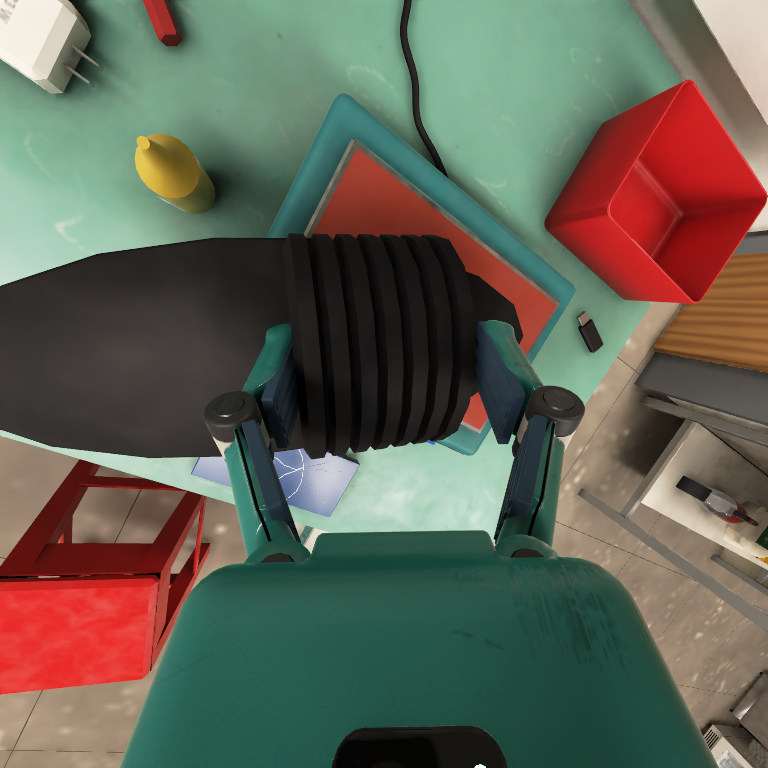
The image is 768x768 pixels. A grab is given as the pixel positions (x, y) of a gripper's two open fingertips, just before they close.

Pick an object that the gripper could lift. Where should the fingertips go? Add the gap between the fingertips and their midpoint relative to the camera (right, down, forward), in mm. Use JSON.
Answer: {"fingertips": [[141, 187], [187, 139]], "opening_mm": 40, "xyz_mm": [-134, -134, 206]}

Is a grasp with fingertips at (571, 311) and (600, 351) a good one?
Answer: Yes

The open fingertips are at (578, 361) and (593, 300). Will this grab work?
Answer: No

